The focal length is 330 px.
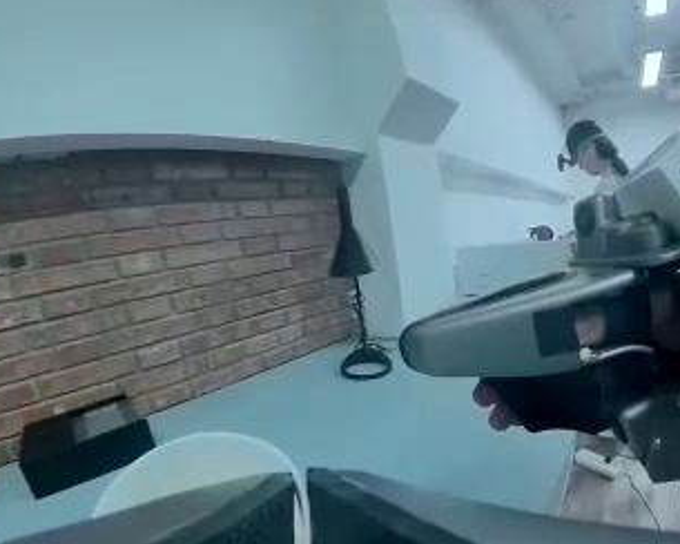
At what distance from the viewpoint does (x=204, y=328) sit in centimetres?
85.9

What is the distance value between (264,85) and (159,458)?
100.0cm

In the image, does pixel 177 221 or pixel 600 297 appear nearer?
pixel 600 297

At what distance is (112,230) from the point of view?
2.303 ft

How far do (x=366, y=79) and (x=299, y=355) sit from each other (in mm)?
988

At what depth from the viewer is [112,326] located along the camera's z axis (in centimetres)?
68.5

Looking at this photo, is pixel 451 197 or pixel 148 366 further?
pixel 451 197

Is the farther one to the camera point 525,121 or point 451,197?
point 525,121

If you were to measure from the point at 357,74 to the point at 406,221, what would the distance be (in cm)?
56.0

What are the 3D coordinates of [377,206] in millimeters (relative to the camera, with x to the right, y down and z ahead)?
(137, -237, 1214)

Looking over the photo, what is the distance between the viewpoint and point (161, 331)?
77.2 centimetres

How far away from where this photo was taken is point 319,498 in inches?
3.51

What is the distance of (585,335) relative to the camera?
122mm

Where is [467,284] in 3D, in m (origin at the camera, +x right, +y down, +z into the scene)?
(0.667, 0.057, 1.740)

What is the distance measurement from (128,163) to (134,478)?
2.803 ft

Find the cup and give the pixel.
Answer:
(181, 478)

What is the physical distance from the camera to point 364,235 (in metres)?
1.275

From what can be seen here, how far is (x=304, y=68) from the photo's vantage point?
3.312ft
